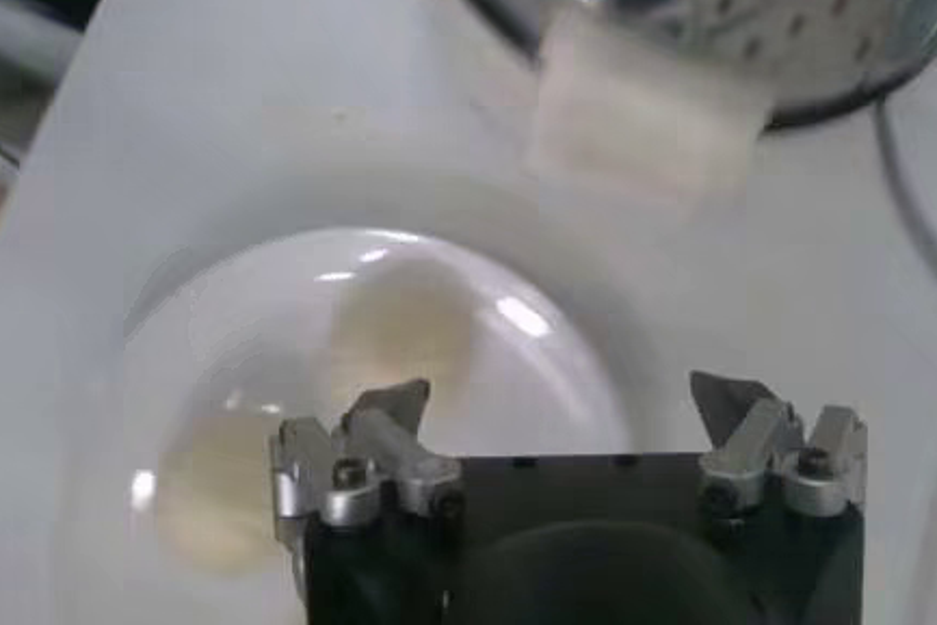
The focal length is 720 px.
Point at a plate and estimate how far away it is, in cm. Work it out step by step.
Location: (334, 314)
Opposite edges: (57, 549), (542, 294)
Apparent span = √((542 − 57)² + (549 − 294)²) = 548 px
Actual span ≈ 28.8 cm
Depth = focal length × actual span ÷ apparent span = 720 × 28.8 ÷ 548 = 37.8 cm
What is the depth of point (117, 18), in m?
0.425
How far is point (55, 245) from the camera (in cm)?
40.4
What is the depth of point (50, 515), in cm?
38.5
